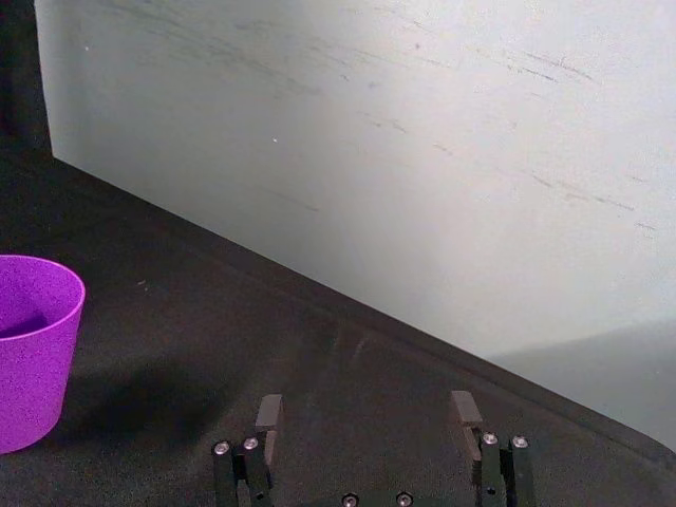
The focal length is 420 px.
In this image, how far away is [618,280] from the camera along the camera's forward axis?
0.63 meters

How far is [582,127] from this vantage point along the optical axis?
57.0cm

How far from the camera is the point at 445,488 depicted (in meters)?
0.28

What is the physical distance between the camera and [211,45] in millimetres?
700

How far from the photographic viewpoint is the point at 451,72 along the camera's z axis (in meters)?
0.60

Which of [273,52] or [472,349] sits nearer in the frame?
[273,52]

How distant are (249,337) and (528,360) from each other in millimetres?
568

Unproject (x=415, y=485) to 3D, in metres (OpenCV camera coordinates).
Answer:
(0.052, 0.155, 0.276)

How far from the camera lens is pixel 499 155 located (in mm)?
619

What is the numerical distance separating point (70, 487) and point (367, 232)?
1.881 ft

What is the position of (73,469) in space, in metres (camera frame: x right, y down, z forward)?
(-0.142, 0.116, 0.223)

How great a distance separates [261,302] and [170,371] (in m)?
0.11

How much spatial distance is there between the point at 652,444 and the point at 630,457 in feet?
0.09

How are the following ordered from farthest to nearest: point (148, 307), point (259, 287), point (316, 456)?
1. point (259, 287)
2. point (148, 307)
3. point (316, 456)

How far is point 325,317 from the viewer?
1.290ft

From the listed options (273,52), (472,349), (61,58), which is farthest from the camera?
(61,58)

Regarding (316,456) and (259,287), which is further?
(259,287)

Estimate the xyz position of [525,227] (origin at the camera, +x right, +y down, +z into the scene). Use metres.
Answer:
(0.292, -0.041, 0.644)

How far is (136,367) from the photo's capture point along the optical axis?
289 mm

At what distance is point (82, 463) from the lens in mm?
226

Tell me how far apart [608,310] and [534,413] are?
1.281 feet

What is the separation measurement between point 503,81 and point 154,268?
20.38 inches

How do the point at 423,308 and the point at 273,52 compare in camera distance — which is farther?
the point at 423,308
